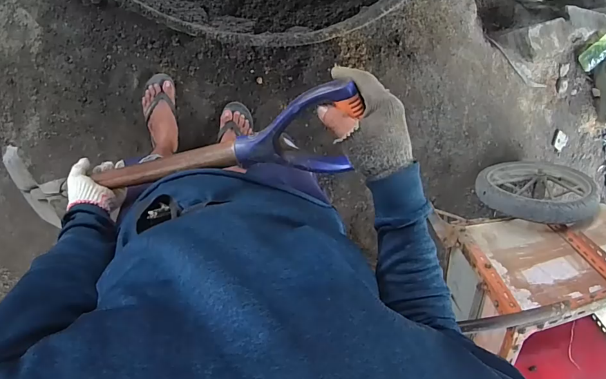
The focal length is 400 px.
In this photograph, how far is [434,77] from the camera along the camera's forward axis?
1369mm

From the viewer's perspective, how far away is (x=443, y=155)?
1460mm

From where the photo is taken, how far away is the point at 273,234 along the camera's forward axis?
371 millimetres

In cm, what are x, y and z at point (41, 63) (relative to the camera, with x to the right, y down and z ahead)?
(-90.1, -42.4, 110.8)

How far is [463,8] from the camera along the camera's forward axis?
1.363m

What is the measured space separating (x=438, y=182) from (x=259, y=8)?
946 millimetres

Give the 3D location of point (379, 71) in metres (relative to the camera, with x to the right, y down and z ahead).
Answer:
(0.282, -0.399, 1.339)

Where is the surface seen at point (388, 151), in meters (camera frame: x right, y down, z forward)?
(0.093, -0.038, 0.421)

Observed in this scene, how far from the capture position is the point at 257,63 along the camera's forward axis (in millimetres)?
1256

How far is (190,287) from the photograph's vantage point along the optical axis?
28.4 cm

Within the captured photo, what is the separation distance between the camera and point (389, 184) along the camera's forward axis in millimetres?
434

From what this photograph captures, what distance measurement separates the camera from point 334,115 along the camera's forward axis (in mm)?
443

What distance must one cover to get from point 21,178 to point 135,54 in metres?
0.653

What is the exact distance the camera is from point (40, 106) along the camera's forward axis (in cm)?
114.8

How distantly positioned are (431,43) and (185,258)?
1.326m
